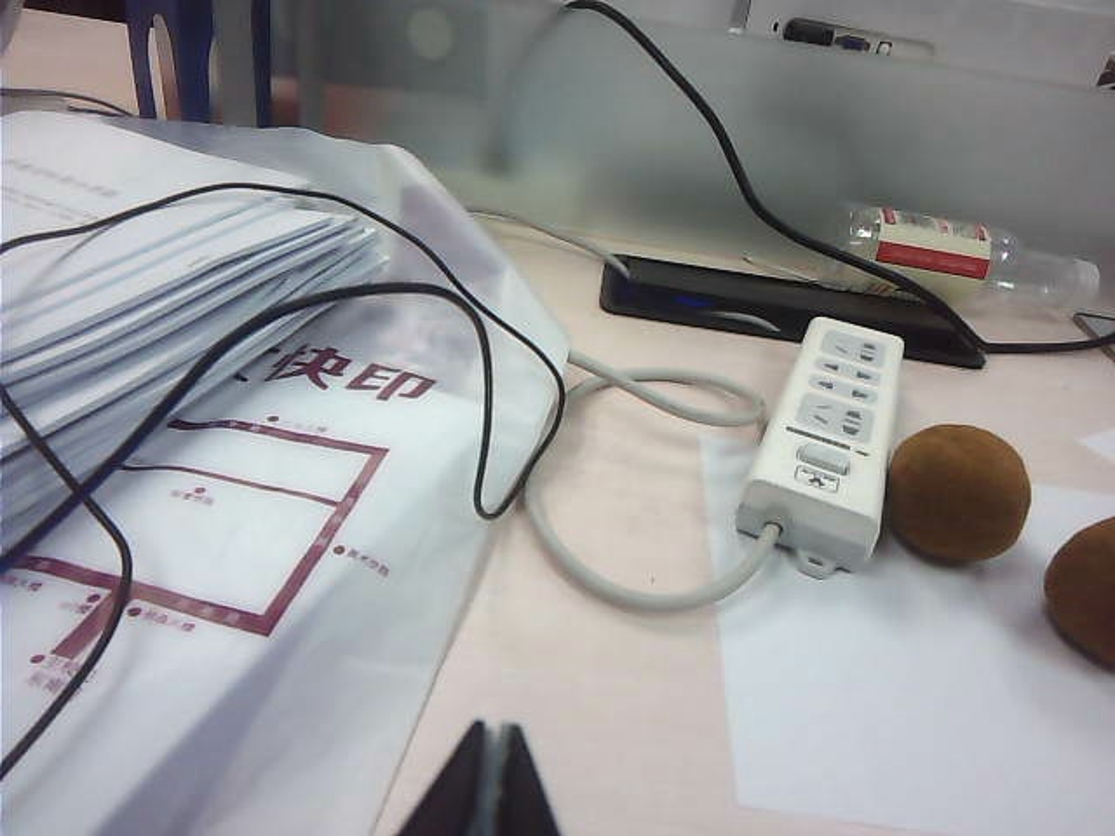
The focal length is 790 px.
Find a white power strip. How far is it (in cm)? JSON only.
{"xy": [819, 474], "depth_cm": 34.3}
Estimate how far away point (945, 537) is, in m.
0.338
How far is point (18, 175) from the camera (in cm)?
37.3
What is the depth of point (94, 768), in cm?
20.5
